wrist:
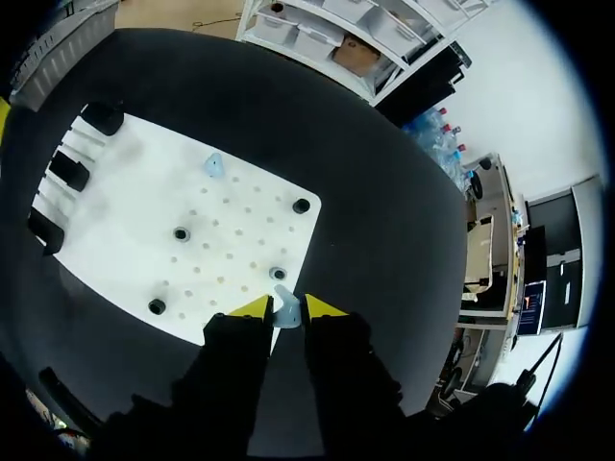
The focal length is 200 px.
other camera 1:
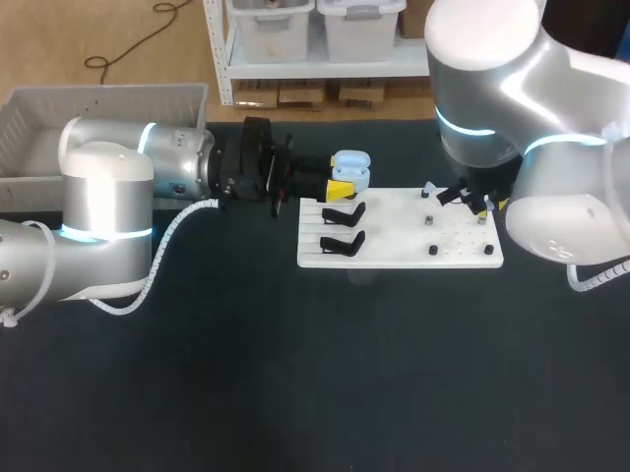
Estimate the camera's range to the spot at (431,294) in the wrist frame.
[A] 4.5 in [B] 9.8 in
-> B
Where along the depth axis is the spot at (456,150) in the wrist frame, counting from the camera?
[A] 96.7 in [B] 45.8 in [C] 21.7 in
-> B
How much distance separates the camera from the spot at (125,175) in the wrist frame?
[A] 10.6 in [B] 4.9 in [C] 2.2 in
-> B
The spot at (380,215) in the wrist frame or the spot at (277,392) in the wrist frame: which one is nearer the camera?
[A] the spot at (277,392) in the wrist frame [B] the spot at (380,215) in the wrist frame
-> A
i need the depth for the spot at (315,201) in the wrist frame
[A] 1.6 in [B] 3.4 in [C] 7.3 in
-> C
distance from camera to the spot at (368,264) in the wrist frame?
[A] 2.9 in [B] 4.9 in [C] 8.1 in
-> C
